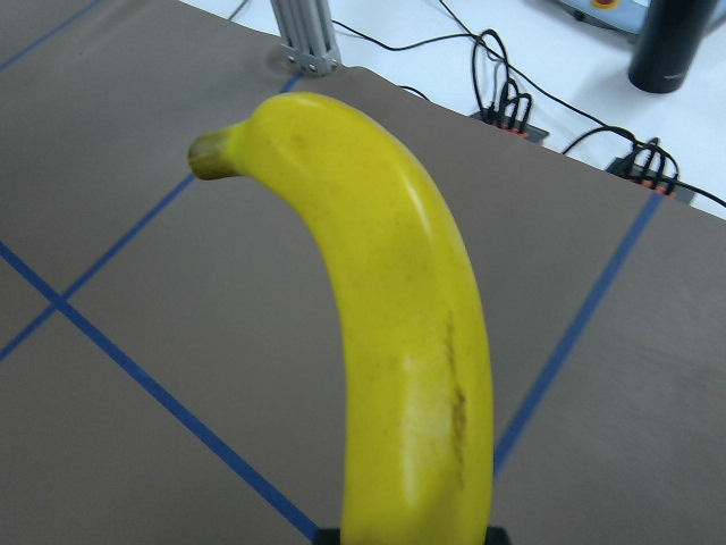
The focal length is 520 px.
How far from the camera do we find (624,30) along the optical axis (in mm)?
718

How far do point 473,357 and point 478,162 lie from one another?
0.45 meters

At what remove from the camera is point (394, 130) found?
564 millimetres

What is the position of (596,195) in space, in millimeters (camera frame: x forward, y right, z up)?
(478, 213, 68)

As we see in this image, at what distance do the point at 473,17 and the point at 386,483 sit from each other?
0.85 metres

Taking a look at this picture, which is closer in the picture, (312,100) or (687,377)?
(312,100)

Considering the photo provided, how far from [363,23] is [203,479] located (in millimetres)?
751

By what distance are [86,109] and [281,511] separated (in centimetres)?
56.1

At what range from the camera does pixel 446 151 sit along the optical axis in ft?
1.75

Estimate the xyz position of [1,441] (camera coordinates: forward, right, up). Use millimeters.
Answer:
(431, -299, -141)

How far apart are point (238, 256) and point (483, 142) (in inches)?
10.66

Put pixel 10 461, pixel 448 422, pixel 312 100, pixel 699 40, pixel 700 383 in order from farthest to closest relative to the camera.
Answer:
pixel 699 40, pixel 10 461, pixel 700 383, pixel 312 100, pixel 448 422

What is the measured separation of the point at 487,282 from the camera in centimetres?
44.7

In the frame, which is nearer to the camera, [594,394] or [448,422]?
[448,422]

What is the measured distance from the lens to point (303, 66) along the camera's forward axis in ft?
2.06

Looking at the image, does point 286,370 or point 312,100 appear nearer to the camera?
point 312,100

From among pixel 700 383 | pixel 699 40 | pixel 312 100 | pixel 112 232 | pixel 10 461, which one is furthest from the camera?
pixel 699 40

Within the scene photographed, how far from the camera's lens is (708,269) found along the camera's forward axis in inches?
16.65

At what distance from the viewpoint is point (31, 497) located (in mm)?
401

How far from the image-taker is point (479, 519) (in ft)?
0.32

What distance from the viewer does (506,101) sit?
0.69 metres

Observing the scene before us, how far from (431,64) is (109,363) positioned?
0.60 m

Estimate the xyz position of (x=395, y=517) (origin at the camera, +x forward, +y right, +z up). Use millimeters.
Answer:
(93, 6, -44)
